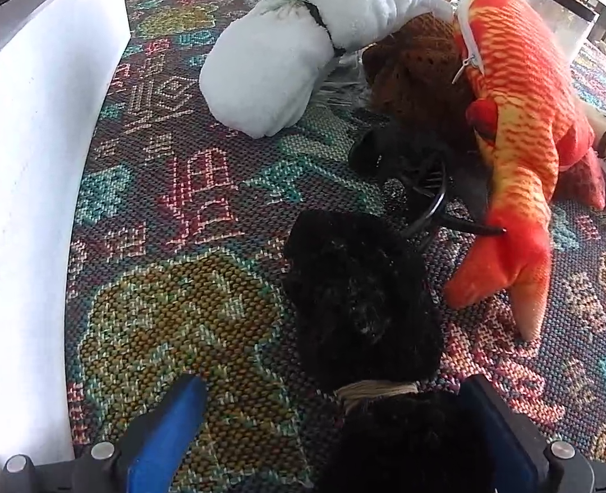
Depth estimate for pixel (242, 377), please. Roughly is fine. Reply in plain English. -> It's roughly 5 in from the lens.
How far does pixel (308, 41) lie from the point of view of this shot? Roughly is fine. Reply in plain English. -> Roughly 6 in from the viewpoint.
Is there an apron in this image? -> No.
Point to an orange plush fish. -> (517, 123)
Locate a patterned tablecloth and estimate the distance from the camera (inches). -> (180, 314), 5 in
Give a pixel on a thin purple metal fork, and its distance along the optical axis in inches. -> I can't find the thin purple metal fork in this picture.
